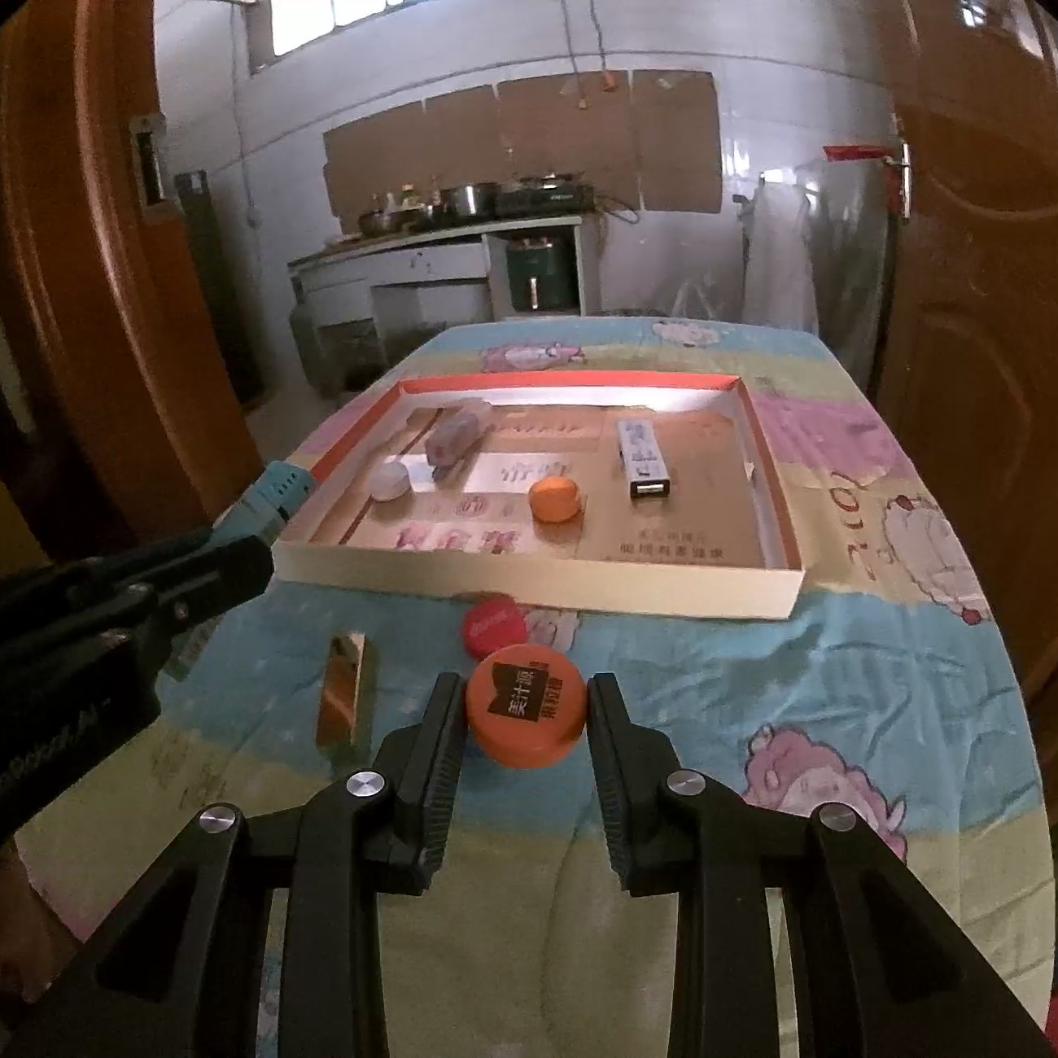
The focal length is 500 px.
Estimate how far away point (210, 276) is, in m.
2.01
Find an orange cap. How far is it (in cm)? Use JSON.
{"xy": [523, 696], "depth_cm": 11.7}
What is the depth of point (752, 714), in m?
0.19
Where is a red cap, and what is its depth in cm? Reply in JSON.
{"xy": [496, 622], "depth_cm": 22.9}
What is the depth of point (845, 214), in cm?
114.6
